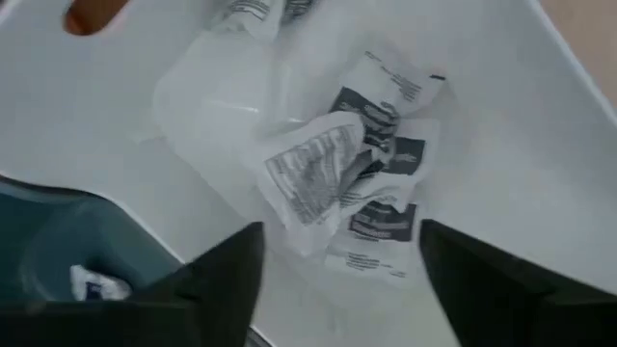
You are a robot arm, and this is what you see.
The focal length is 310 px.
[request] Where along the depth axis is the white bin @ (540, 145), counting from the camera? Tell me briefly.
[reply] Close to 0.15 m.
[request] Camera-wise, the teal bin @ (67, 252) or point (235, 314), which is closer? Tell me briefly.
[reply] Pretty sure it's point (235, 314).
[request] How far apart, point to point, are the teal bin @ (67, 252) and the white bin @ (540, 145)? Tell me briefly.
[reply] Approximately 0.27 m.
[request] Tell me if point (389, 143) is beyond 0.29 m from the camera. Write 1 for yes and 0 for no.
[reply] 0
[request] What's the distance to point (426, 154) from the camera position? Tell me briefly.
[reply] That's 0.15 m.
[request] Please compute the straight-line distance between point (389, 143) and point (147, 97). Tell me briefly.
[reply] Estimated: 0.12 m.
